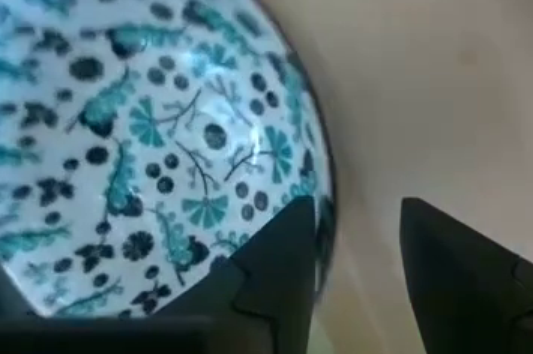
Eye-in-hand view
Prompt: How far apart sideways are the gripper tips and the teal-patterned white bowl near x=140, y=135, and in what direction?
Response: left 0.071 m

Prompt: how far do the fingers have to go forward to get to the teal-patterned white bowl near x=140, y=135
Response: ~0.065 m

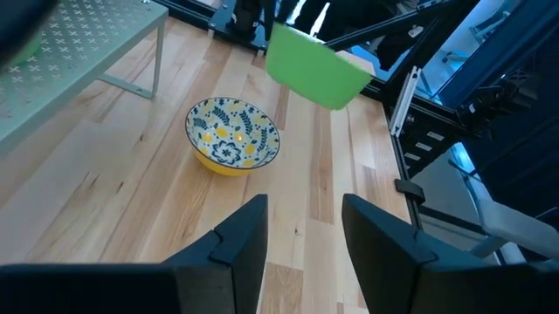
Prompt: How far apart sideways are the gripper tips and the yellow-leaf bowl near x=231, y=131, and in what direction?
Response: left 0.082 m

Prompt: how far do the fingers have to go forward to get to the yellow-leaf bowl near x=231, y=131
Response: ~0.300 m

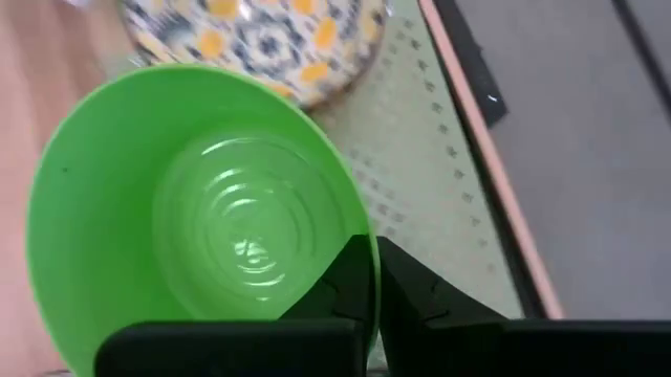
Prompt: How far apart sideways are the gripper tips and the lemon-patterned bowl near x=297, y=42, and in what direction?
Response: left 0.035 m

Prompt: how far do the fingers have to go forward to get to the green bowl near x=196, y=214
Response: ~0.033 m

